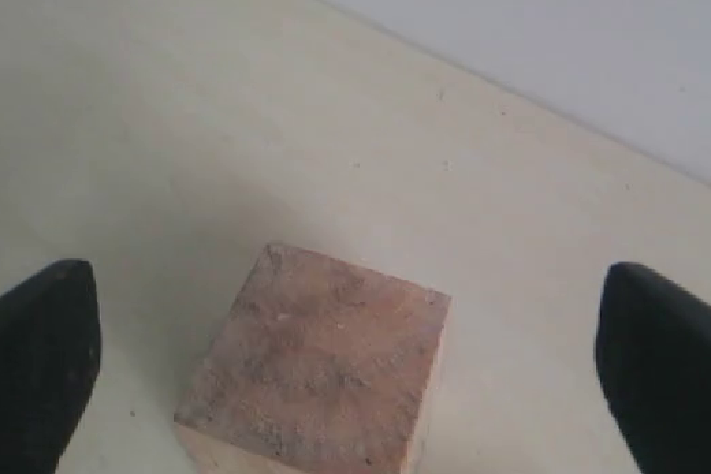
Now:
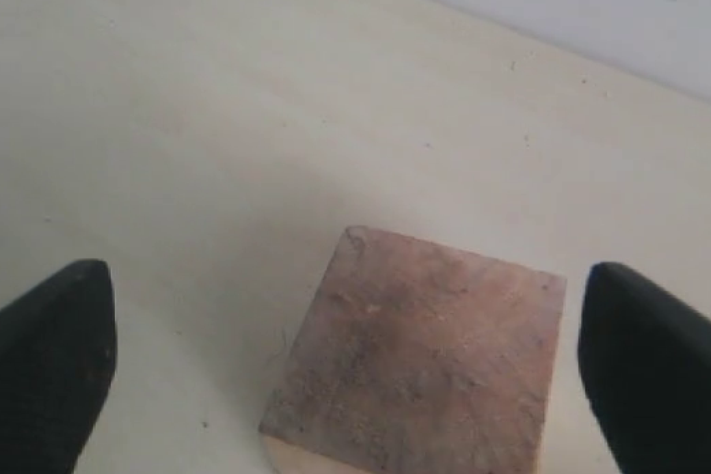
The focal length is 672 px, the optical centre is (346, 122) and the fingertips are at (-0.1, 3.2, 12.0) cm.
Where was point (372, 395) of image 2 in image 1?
[274, 392]
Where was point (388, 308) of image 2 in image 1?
[296, 316]
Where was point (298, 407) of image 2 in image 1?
[210, 400]
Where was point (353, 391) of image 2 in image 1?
[258, 388]
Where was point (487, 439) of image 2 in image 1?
[368, 431]
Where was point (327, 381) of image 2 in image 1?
[237, 379]
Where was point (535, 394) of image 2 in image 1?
[412, 394]
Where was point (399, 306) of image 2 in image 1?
[306, 315]
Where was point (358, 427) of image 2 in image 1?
[260, 418]
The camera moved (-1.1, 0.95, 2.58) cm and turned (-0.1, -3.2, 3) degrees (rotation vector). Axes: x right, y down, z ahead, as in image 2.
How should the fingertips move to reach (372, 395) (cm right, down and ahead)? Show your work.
Same point in image 1: (274, 392)
Lens distortion: small
Corrected for the turn = (274, 392) rotated by (0.1, 3.2, -3) degrees = (326, 392)
Disparity in x = 326 - 372 = -46 px
Pixels from centre = 326 - 346 = -20 px
Depth = (focal length × move right - pixels from centre × move ahead) / disparity = (672 × (-1.1) - (-20) × 2.58) / (-46) = (-739.2 - (-51.6)) / (-46) = -687.6 / (-46) = 14.9 cm
Right of the camera = (x - centre x) × depth / focal length = (372 - 346) × 14.9 / 672 = 0.6 cm
Down from the camera = (y - centre y) × depth / focal length = (395 - 122) × 14.9 / 672 = 6.1 cm
From the fingertips = (right, down, depth) - fingertips = (0.6, 6.1, 14.9) - (-0.1, 3.2, 12.0) = (0.7, 2.9, 2.9) cm
Between the fingers? no
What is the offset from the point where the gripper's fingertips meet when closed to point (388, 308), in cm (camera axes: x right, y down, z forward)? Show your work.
Same point in image 1: (296, 316)
Lens distortion: small
Corrected for the turn = (296, 316) rotated by (0.1, 3.2, -3) degrees = (344, 316)
Disparity in x = 344 - 388 = -44 px
Pixels from centre = 344 - 346 = -2 px
Depth = (focal length × move right - pixels from centre × move ahead) / disparity = (672 × (-1.1) - (-2) × 2.58) / (-44) = (-739.2 - (-5.16)) / (-44) = -734.04 / (-44) = 16.7 cm
Right of the camera = (x - centre x) × depth / focal length = (388 - 346) × 16.7 / 672 = 1.0 cm
Down from the camera = (y - centre y) × depth / focal length = (308 - 122) × 16.7 / 672 = 4.6 cm
From the fingertips = (right, down, depth) - fingertips = (1.0, 4.6, 16.7) - (-0.1, 3.2, 12.0) = (1.1, 1.4, 4.7) cm
Between the fingers? no
